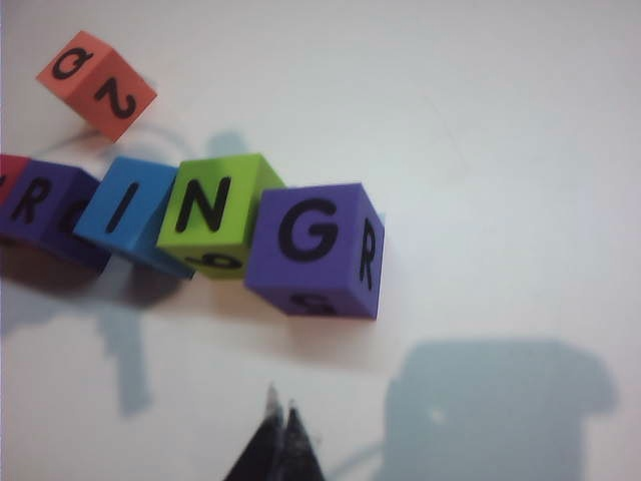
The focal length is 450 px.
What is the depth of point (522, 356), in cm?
20.0
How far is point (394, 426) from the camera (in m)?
0.205
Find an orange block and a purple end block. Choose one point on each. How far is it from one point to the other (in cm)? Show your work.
Orange block: pixel (92, 79), depth ≈ 32.3 cm
Purple end block: pixel (314, 263), depth ≈ 19.6 cm
Difference in the image plane ≈ 20.2 cm
Depth difference = 32.3 - 19.6 = 12.7 cm
Distance = √(difference in the image plane² + depth difference²) = √(20.2² + 12.7²) = 23.9 cm
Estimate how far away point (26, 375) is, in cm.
28.9
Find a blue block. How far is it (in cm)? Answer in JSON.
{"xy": [121, 219], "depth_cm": 24.7}
